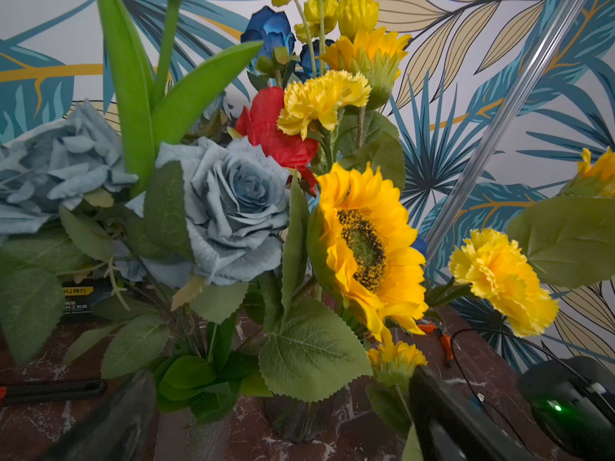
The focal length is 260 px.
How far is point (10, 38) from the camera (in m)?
0.360
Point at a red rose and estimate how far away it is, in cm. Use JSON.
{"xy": [293, 152], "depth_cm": 21.2}
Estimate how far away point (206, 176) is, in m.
0.127
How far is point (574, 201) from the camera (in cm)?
19.2
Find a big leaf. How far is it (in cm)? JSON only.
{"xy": [580, 237], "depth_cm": 19.6}
